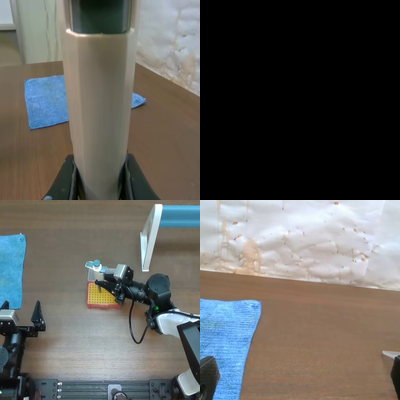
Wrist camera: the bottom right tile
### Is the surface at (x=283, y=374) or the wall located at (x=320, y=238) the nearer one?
The closer one is the surface at (x=283, y=374).

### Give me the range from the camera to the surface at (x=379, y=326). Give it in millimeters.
Its depth is about 447 mm.

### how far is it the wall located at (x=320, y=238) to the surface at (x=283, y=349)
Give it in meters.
I get 0.384 m.

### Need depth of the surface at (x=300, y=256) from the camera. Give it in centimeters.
59.7 cm, roughly.

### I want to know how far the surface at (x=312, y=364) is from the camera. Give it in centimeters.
Maybe 31.6 cm.

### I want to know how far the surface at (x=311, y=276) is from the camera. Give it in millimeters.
Close to 630 mm.

